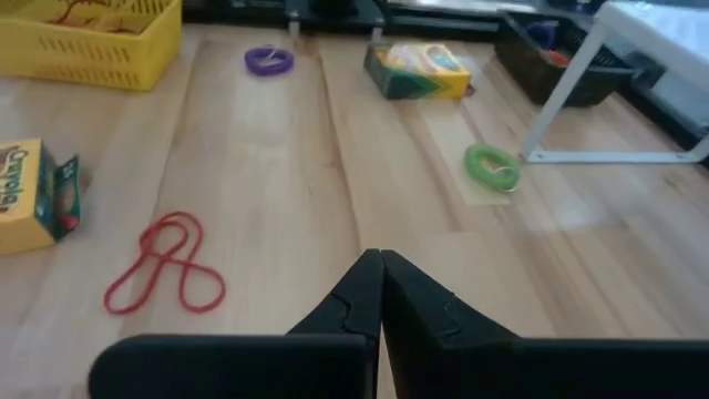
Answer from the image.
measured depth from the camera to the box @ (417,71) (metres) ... 0.372
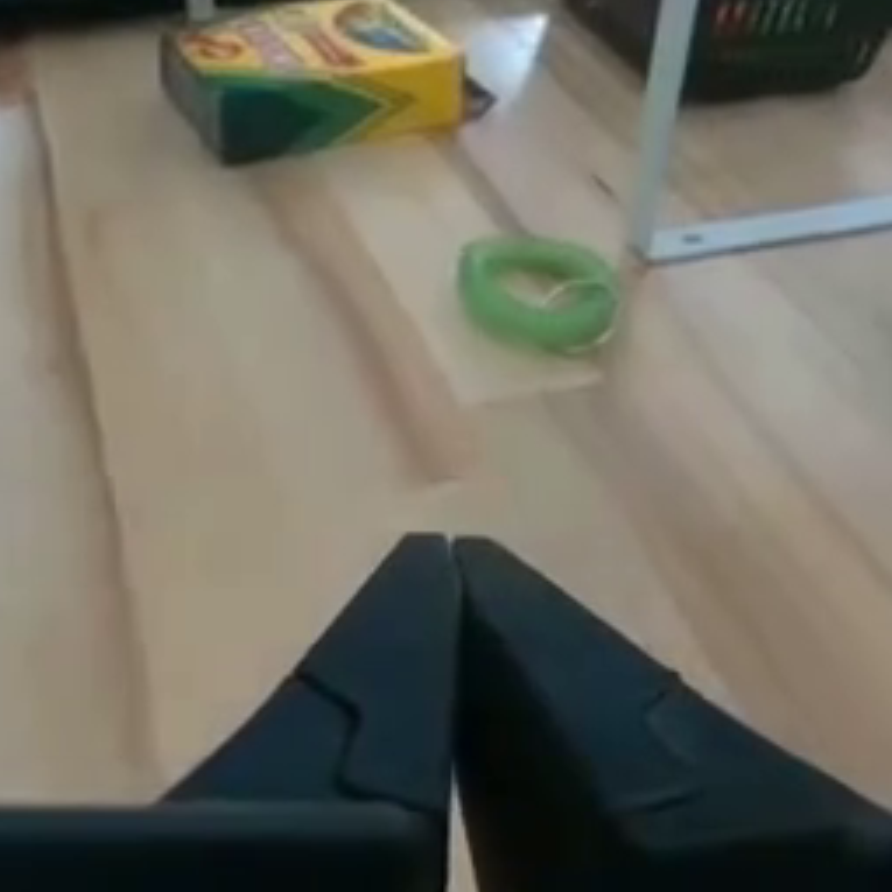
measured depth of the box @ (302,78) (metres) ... 0.399
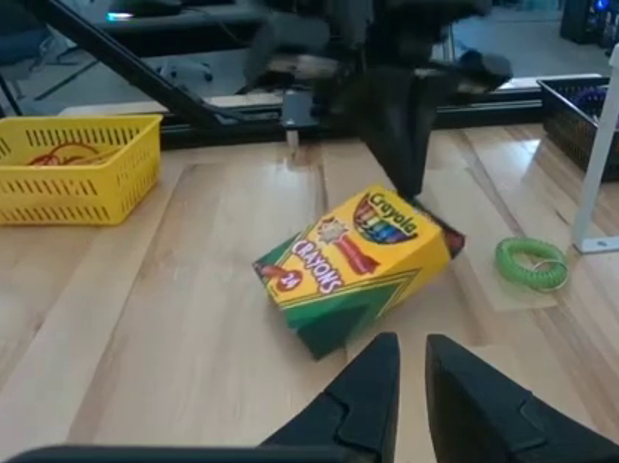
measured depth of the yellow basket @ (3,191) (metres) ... 0.362
